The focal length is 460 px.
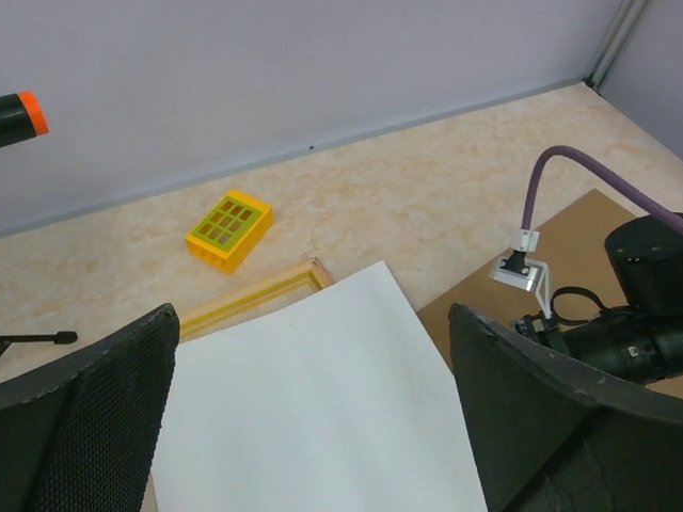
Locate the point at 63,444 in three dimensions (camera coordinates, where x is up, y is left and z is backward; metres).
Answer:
(-0.033, 0.048, -0.076)

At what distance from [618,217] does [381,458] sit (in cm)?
45.8

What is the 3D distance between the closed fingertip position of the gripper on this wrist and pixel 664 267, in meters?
0.283

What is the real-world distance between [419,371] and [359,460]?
0.366 ft

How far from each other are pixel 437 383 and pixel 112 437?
1.396ft

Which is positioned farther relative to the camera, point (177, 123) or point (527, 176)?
point (527, 176)

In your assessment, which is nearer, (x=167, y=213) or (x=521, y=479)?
(x=521, y=479)

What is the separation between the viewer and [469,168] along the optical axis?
685 mm

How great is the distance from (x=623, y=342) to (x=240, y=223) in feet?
1.329

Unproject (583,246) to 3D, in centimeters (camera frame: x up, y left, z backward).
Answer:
(1.2, -30.7, -60.4)

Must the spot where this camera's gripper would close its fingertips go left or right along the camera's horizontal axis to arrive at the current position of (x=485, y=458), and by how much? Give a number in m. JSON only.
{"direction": "right", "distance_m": 0.045}

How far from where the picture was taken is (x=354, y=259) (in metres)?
0.575

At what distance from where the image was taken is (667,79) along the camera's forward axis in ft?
2.505

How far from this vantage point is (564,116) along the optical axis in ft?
2.523

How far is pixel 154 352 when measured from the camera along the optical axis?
12.1 cm

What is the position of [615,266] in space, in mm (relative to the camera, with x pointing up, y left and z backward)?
(-7, -199, -346)

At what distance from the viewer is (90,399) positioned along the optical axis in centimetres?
8.6

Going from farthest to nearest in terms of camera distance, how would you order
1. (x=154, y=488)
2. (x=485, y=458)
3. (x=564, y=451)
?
(x=154, y=488)
(x=485, y=458)
(x=564, y=451)

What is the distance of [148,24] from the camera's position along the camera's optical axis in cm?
48.6

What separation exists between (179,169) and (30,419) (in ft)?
2.031

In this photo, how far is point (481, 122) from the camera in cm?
75.0

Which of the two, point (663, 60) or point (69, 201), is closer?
point (69, 201)

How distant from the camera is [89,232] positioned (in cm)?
57.9

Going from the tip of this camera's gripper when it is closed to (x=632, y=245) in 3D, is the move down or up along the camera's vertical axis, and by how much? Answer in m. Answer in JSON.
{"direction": "up", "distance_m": 0.026}

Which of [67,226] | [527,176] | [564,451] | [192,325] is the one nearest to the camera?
[564,451]

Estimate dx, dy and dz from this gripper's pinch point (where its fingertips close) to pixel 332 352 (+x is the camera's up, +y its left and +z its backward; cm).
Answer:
(-8.5, 0.2, -35.0)

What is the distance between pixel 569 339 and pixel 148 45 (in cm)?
51.2
